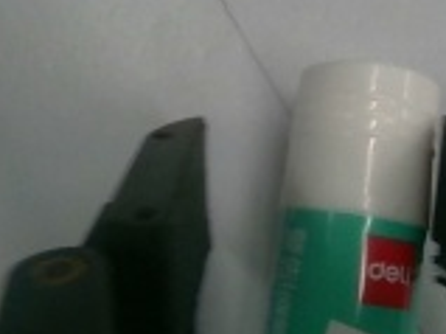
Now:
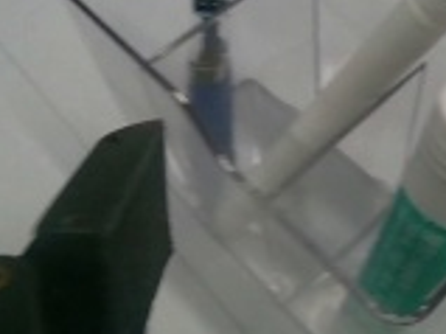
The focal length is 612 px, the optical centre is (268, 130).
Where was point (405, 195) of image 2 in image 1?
moved
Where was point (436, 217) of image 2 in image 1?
moved
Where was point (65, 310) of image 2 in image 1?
on the gripper
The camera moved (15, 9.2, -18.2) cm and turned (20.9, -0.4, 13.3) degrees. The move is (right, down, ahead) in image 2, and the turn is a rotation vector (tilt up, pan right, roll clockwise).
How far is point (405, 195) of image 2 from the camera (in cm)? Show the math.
Match in image 1: it moved, so can't triangulate
Depth by eye ≈ 14.7 cm
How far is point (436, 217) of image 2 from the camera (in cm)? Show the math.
Match in image 1: it moved, so can't triangulate
Depth by eye ≈ 14.0 cm
